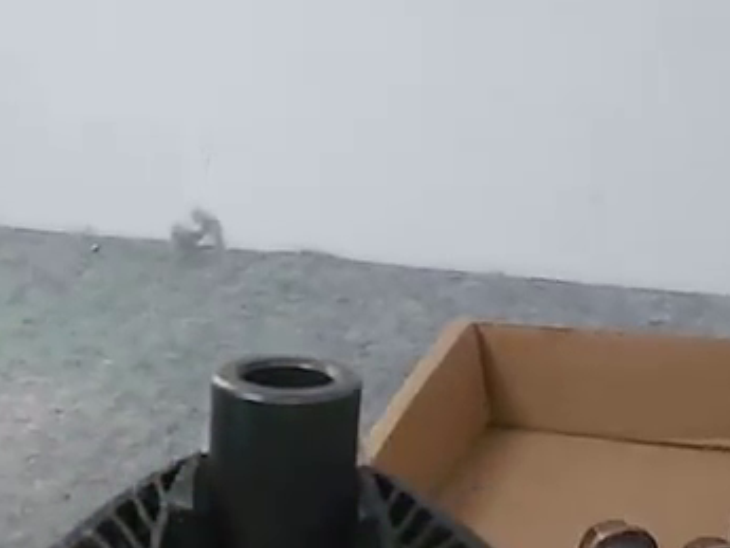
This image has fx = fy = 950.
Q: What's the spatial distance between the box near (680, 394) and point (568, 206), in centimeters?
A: approx. 15.9cm
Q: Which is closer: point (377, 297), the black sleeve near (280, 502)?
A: the black sleeve near (280, 502)
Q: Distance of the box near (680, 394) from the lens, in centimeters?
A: approx. 30.7cm
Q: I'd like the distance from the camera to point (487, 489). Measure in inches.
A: approx. 11.8in
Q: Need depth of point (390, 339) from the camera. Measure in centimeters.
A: approx. 41.4cm
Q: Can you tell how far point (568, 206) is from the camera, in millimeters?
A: approx. 450mm
